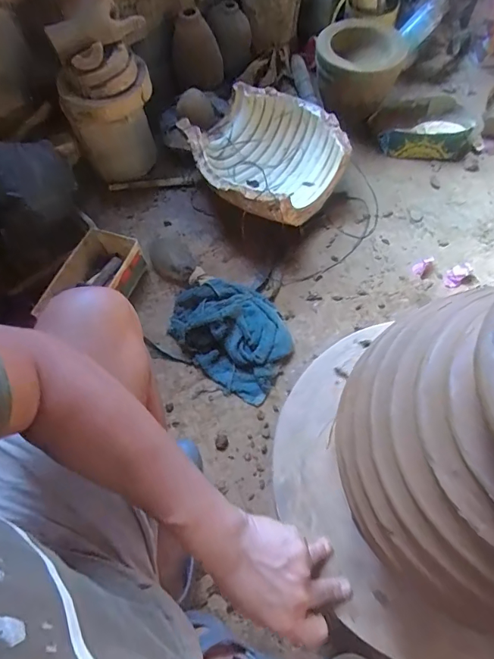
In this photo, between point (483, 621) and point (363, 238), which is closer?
point (483, 621)

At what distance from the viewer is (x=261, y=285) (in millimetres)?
944

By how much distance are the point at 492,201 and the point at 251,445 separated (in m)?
0.817

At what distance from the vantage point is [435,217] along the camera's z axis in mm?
1008

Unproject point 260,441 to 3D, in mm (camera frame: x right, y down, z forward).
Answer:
(25, 215, 805)

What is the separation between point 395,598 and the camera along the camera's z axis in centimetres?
45.3

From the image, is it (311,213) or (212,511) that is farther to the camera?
(311,213)

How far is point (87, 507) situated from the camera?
46.5 centimetres

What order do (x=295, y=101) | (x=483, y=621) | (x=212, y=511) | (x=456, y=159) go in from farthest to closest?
(x=456, y=159) > (x=295, y=101) > (x=212, y=511) > (x=483, y=621)

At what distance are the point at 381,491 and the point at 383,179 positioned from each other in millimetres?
903

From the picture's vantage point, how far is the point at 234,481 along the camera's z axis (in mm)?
770

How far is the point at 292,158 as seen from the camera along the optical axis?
1037 mm

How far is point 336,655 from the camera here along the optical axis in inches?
25.42

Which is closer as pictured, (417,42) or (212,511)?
(212,511)

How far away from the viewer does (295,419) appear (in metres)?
0.549

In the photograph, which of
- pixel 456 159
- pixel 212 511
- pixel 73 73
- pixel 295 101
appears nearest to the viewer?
pixel 212 511

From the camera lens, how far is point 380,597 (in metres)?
0.456

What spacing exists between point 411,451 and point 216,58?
1.360 m

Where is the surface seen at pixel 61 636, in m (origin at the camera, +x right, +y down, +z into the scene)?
(-0.104, 0.173, 0.238)

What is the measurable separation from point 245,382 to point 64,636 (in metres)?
0.617

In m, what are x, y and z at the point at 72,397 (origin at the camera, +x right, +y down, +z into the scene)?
(-0.145, 0.056, 0.350)

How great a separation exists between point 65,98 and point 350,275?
0.731 metres

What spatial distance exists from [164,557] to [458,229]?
914 mm
